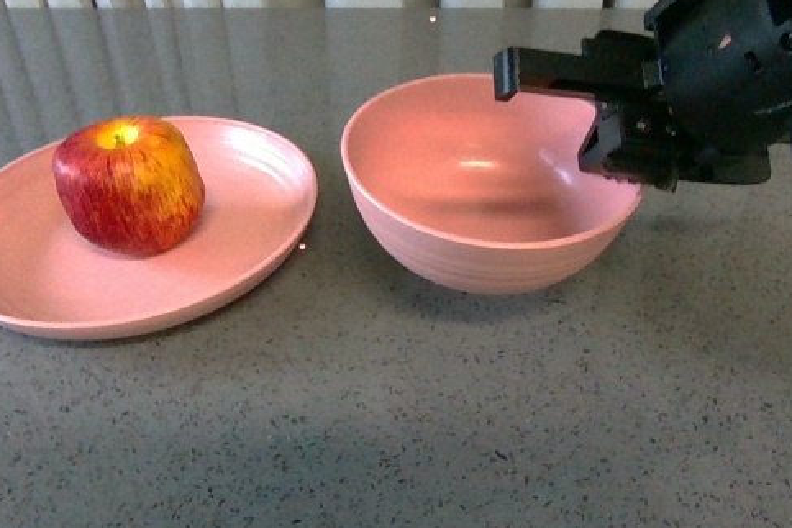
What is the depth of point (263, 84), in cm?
55.5
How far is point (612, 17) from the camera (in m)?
0.691
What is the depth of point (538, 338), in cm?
30.4
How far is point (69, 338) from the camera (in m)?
0.305
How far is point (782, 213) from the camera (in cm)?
39.0
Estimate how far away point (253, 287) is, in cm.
31.4
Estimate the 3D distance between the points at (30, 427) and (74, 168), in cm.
11.8
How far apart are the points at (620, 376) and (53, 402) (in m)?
0.247
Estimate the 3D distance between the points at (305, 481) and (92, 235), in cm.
16.4
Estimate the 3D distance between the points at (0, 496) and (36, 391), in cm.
4.9
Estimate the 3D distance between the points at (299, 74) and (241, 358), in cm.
32.5
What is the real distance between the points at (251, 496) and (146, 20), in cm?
59.6
